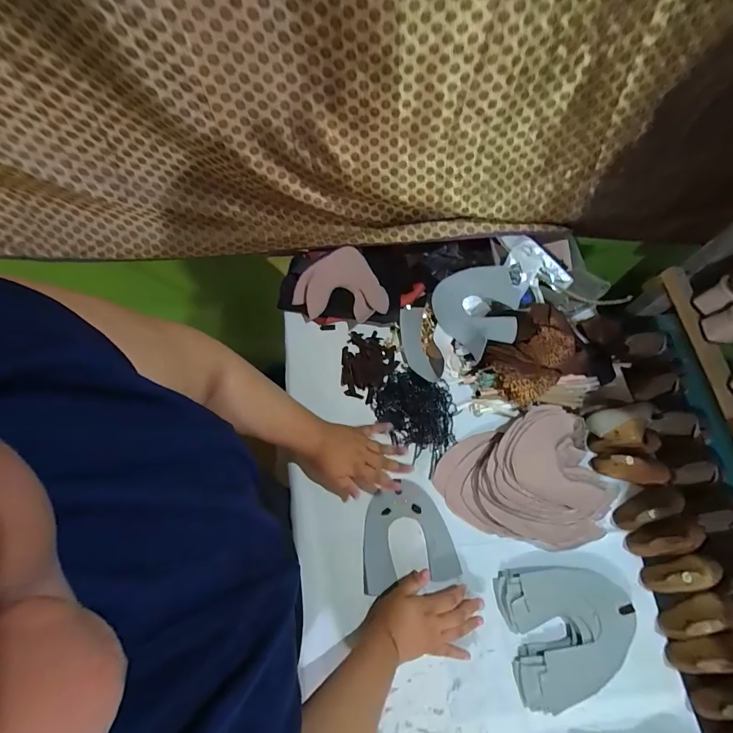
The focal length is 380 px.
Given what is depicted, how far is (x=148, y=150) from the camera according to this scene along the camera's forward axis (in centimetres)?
68.7

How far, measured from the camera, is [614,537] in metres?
0.656

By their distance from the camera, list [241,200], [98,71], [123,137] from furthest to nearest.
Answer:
[241,200] → [123,137] → [98,71]

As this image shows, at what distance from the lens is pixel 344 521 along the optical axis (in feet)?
2.073

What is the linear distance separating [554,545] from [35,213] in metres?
1.173

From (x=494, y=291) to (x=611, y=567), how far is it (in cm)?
52.8

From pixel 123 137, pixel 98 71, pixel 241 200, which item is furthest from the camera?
pixel 241 200

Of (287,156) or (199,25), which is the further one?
(287,156)

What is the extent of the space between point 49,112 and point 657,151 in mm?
1083

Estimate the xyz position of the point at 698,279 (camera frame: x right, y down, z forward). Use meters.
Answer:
(0.711, -0.187, 0.810)

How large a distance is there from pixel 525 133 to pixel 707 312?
470 millimetres

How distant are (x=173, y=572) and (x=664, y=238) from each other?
4.144ft

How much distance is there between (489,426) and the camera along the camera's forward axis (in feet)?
2.408

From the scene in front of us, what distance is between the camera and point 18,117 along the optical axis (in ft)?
2.020

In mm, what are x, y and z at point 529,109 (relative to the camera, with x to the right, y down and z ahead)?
(278, -437, 642)

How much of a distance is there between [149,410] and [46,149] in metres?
0.705

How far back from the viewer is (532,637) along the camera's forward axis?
0.581 metres

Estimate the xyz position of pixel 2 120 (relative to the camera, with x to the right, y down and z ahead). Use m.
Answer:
(-0.593, -0.400, 0.614)

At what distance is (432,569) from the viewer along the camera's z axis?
2.033 feet

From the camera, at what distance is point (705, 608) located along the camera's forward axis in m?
0.614

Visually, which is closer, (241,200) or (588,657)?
(588,657)

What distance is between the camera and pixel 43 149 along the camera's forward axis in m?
0.660
